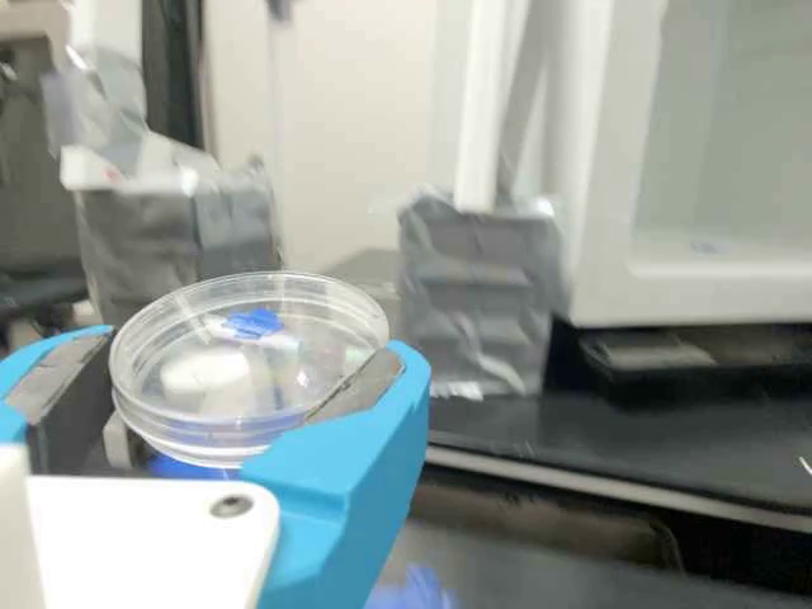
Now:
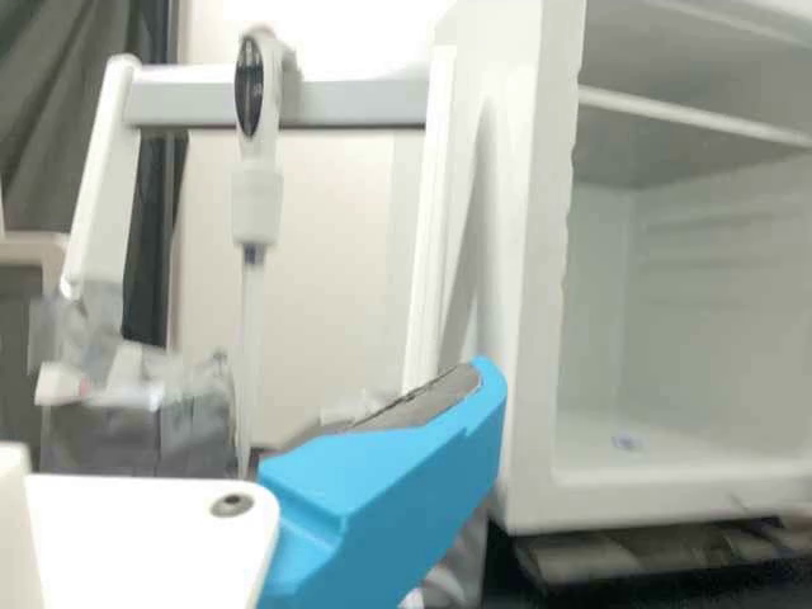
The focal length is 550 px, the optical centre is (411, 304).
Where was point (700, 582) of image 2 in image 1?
[781, 381]
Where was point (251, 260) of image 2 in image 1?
[278, 14]
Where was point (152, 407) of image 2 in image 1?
[187, 192]
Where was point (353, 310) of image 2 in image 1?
[394, 143]
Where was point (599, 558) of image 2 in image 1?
[672, 352]
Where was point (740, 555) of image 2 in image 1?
out of view
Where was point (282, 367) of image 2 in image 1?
[323, 206]
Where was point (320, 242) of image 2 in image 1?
[356, 66]
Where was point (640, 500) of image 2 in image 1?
[722, 297]
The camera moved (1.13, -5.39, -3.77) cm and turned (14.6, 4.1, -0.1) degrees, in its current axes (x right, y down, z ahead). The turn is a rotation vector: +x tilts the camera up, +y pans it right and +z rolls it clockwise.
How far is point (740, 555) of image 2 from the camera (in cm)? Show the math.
In image 1: out of view, so can't triangulate
Depth by eye ≈ 40.4 cm
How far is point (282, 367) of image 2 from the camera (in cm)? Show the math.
In image 1: (323, 206)
Lens distortion: small
Without the rotation = (323, 206) rotated by (-14.6, -4.1, 0.1) degrees = (283, 347)
Disparity in y = 347 − 367 = -20 px
Pixels from centre = 347 − 304 = 43 px
Depth = (focal length × move down − pixels from centre × move ahead) / disparity = (550 × (-5.39) − 43 × (-3.77)) / (-20) = (-2964.5 − (-162.11)) / (-20) = -2802.39 / (-20) = 140.1 cm
